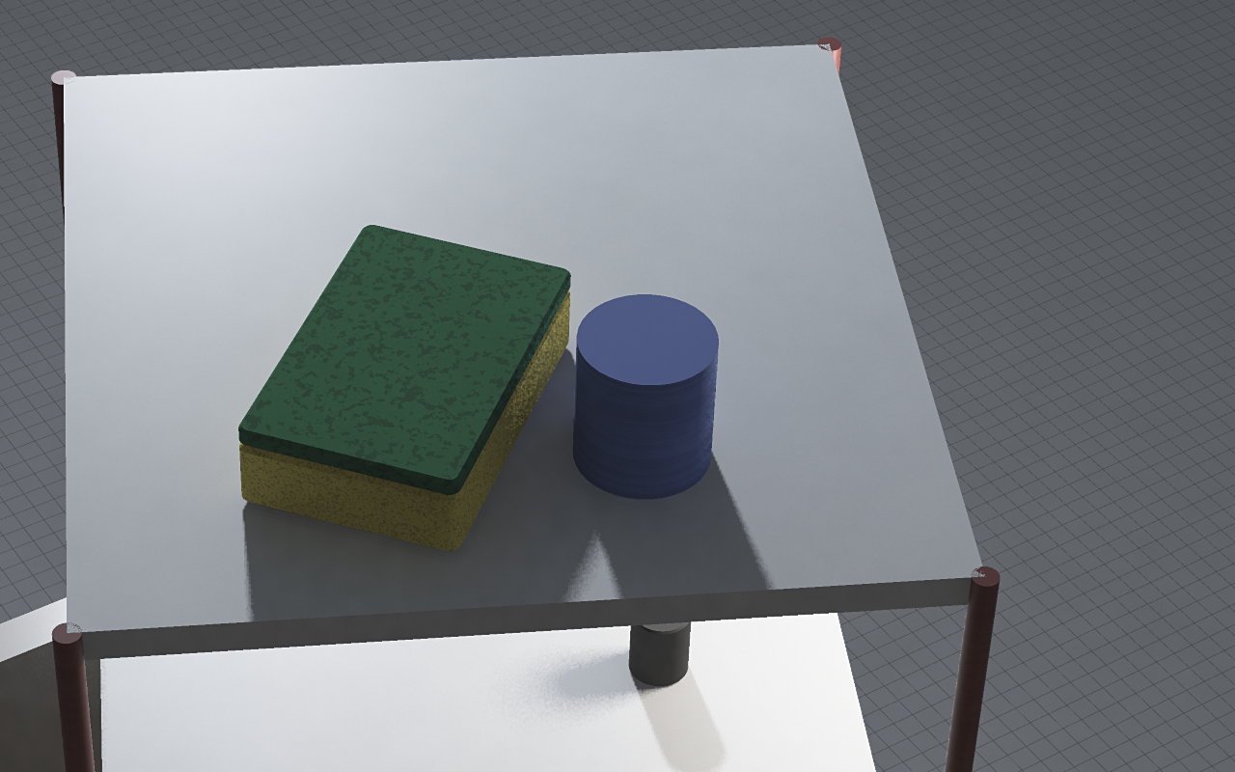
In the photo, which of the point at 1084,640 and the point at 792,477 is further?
the point at 1084,640

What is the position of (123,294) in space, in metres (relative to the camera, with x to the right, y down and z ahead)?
(-0.155, -0.029, 1.095)

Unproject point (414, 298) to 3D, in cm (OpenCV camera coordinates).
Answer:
(-6.1, -2.6, 105.2)

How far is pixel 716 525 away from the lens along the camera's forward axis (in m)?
1.023

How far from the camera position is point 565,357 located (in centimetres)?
107.9

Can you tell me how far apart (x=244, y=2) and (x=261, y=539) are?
2384 mm

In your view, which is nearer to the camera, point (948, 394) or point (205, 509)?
point (205, 509)

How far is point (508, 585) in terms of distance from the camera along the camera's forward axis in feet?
3.283

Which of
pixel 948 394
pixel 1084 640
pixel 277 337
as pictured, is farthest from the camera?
pixel 948 394

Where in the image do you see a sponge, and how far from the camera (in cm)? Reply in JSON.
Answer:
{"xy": [406, 387], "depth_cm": 102.1}

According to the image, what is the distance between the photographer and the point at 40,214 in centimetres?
308.4

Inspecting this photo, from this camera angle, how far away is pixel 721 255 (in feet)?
3.675

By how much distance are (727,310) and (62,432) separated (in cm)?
183.4

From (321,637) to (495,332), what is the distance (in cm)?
11.1

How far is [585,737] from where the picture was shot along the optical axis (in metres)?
1.208

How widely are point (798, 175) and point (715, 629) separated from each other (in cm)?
18.6

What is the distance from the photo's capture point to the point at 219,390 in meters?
1.061

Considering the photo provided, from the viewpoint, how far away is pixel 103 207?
3.701 feet
